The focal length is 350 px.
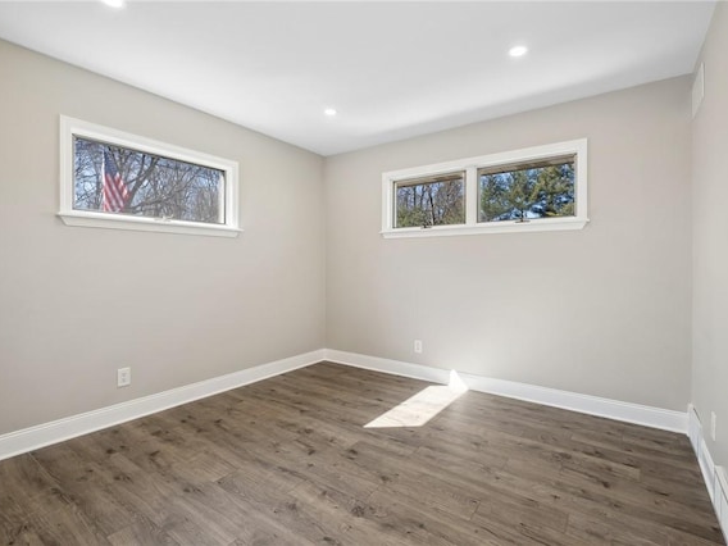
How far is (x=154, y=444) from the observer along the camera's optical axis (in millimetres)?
2439

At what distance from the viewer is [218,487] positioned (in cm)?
195

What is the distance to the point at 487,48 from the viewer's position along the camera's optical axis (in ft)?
7.44

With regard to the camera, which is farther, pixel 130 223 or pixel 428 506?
pixel 130 223

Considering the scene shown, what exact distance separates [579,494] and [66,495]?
2710 millimetres

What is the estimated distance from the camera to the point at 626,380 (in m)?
2.67

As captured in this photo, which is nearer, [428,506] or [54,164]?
[428,506]

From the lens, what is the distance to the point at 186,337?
3.19 metres

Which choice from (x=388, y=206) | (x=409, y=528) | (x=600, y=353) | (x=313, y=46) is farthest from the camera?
(x=388, y=206)

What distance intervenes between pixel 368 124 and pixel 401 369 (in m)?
2.64

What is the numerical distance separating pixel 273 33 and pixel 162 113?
1429 millimetres

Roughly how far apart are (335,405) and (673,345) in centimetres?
268

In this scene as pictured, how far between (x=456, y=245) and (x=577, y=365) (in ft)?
4.94

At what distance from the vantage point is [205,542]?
155 centimetres

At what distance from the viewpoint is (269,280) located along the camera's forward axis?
12.9 feet

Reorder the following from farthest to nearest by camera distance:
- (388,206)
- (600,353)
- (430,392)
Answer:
1. (388,206)
2. (430,392)
3. (600,353)

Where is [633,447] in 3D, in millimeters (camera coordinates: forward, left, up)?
(2256, -1800, -1164)

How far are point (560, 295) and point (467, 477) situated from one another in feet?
5.79

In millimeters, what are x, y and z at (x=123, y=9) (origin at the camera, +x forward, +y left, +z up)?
(2006, 1332, 1466)

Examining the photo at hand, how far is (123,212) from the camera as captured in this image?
9.46 feet

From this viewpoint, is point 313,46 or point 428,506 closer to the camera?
point 428,506

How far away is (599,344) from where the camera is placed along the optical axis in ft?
9.10

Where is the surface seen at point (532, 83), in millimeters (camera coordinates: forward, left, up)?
(2669, -1316, 1471)
